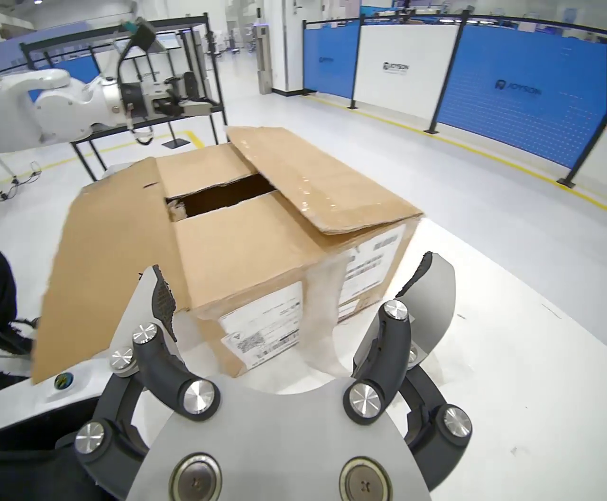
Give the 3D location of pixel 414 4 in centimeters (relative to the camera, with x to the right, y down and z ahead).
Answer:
(163.7, -310.6, 265.1)

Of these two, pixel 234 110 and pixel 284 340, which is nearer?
pixel 284 340

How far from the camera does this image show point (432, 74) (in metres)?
2.384

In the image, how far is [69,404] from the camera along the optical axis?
50.1 cm

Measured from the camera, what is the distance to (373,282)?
0.277 m

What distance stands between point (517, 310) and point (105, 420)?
1.509 feet

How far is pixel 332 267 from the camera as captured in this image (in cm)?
20.3

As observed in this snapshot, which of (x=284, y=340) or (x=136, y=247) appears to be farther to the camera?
(x=284, y=340)

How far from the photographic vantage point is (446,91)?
91.90 inches

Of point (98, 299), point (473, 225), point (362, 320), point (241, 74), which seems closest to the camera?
point (98, 299)

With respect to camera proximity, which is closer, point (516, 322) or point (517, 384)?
point (517, 384)

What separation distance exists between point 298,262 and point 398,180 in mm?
1987

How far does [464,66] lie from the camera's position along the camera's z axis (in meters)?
2.082

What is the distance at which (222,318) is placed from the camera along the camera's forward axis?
0.577 feet

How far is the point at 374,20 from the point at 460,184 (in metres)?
2.663

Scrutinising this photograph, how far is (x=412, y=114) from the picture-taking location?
2781 mm

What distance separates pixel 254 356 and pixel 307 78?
5052 millimetres

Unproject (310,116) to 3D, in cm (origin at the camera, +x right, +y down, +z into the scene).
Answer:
(28.3, -177.5, 316.8)

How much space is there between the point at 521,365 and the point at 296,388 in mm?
285

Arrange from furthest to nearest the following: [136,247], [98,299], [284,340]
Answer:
1. [284,340]
2. [136,247]
3. [98,299]

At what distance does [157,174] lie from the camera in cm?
30.8

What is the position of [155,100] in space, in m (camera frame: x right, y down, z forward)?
(-0.238, -0.252, 0.395)

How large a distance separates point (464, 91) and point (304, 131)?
5.763 ft
